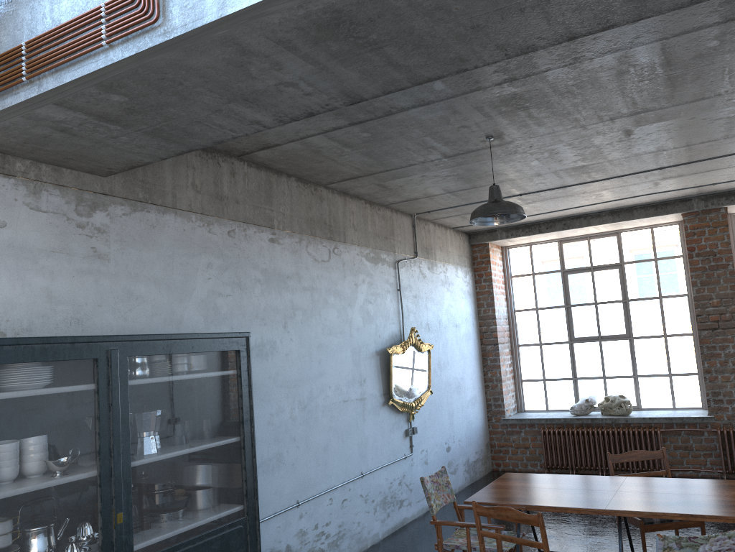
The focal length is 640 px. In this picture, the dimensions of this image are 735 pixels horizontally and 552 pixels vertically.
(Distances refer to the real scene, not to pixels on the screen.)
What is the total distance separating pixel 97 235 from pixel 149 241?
0.44m

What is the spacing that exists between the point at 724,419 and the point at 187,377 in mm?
7761

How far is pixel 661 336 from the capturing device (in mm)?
9900

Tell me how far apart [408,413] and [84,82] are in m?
5.98

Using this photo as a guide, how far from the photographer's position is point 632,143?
20.3ft

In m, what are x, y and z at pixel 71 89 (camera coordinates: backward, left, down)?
(-3.00, 1.39, -0.88)

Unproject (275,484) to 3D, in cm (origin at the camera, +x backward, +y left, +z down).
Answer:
(-561, 81, 184)

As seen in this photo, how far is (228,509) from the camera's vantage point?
4.29 metres

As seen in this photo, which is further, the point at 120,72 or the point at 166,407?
the point at 166,407

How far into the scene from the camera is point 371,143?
5.60 meters

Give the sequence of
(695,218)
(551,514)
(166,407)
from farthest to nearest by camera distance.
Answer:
(695,218)
(551,514)
(166,407)

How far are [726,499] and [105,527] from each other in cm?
404

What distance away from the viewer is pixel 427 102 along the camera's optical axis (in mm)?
4745

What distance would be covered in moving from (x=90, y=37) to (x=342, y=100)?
1.24 m

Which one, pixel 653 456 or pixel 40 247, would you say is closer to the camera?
pixel 40 247

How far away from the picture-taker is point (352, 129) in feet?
17.1

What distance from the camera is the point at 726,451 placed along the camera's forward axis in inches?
336

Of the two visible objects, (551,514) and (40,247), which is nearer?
(40,247)

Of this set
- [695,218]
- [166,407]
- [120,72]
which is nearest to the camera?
[120,72]

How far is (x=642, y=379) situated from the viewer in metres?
10.0

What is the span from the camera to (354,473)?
22.1ft

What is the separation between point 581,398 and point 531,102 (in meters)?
6.44

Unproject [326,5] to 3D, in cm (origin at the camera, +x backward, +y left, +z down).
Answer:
(-243, 15, -103)
